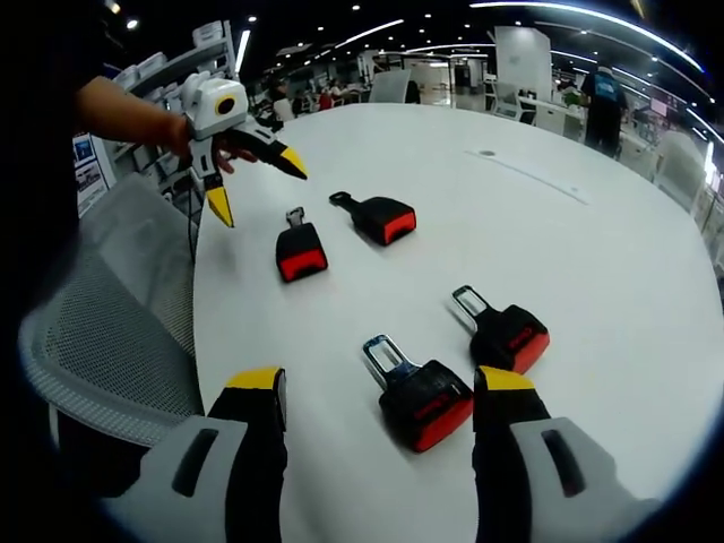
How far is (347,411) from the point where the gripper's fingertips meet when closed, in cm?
4.7

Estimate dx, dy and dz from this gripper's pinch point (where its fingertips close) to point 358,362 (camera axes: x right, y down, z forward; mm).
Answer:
(-12, 11, 48)

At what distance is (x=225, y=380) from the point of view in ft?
0.55

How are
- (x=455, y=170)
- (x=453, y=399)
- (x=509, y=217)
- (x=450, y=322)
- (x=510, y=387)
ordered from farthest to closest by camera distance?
(x=455, y=170) → (x=509, y=217) → (x=450, y=322) → (x=453, y=399) → (x=510, y=387)

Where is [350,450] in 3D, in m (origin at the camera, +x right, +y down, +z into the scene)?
(-0.012, 0.121, 0.124)

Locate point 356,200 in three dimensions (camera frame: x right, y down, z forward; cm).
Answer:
(-1.8, -10.3, 35.9)

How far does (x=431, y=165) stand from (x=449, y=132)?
0.30 meters

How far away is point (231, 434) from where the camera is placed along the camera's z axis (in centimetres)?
5.2

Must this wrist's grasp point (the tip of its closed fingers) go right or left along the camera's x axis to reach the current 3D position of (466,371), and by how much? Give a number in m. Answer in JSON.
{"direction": "right", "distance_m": 0.068}

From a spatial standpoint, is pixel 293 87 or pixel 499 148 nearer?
pixel 499 148

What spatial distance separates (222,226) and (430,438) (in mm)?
443

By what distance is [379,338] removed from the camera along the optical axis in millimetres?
175

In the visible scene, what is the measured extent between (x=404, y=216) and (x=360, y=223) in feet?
0.18

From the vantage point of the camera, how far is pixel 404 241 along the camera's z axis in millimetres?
270

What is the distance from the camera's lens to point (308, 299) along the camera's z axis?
0.23m

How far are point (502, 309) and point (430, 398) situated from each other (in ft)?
0.38

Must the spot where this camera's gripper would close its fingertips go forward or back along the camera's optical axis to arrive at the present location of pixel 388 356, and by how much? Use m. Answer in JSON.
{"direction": "forward", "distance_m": 0.037}

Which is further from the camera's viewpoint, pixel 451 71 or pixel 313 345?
pixel 451 71

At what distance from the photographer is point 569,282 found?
0.19m

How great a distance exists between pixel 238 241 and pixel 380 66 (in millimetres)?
6723

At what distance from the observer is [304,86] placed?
14.940ft

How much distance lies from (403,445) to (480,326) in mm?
100

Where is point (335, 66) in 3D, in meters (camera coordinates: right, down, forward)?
(-0.833, -5.037, 4.377)

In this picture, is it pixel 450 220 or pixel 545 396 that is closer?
pixel 545 396

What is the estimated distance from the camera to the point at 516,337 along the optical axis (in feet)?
0.45

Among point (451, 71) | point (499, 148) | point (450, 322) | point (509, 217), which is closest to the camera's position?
point (450, 322)

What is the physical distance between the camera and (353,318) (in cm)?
20.4
